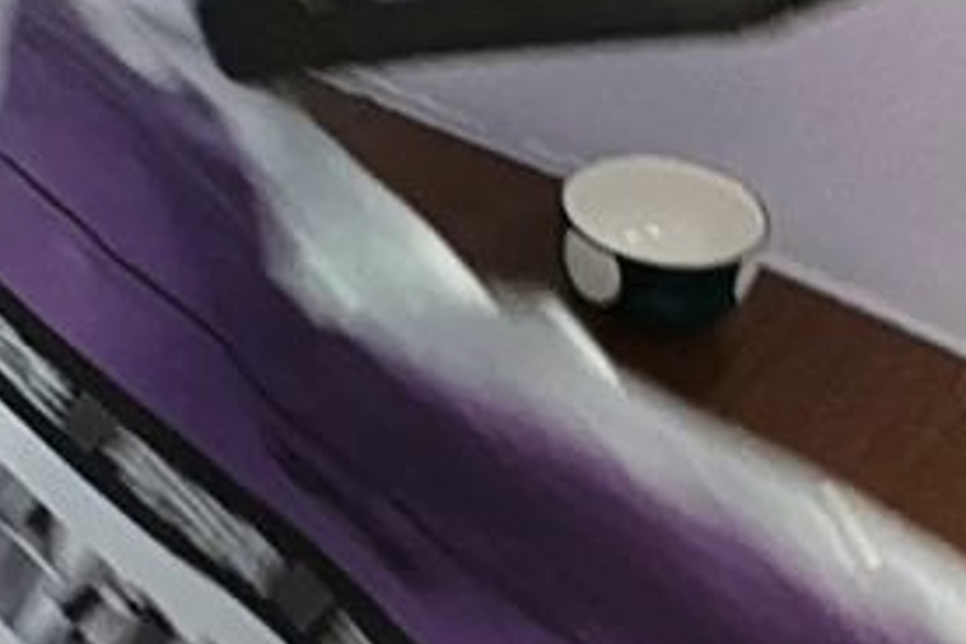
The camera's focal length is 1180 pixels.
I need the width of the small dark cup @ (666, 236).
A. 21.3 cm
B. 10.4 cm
B
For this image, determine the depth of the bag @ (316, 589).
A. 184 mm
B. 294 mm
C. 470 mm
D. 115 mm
A
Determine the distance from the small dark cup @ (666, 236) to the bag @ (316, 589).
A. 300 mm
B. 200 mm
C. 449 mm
C
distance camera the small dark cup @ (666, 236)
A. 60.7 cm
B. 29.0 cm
A
